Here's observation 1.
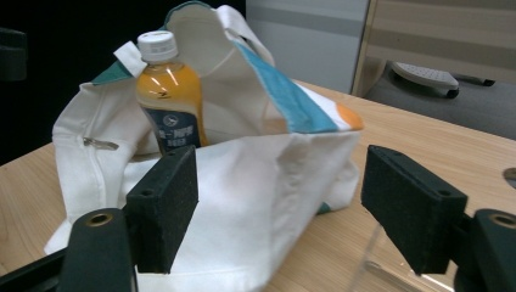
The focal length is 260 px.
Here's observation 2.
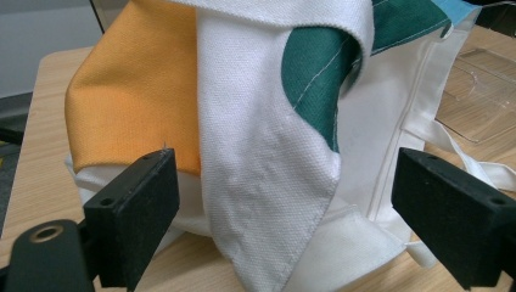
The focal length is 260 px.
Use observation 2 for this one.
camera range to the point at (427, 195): 8.1 cm
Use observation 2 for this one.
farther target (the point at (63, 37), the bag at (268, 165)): the point at (63, 37)
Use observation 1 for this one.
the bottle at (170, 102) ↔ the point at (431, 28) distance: 128.9 cm
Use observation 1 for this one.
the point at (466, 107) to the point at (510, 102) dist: 26.7 cm
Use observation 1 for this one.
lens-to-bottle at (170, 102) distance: 22.9 cm
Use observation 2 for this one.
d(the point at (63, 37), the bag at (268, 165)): 146.1 cm
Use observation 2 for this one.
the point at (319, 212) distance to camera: 8.6 cm
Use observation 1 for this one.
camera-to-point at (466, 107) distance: 147.7 cm
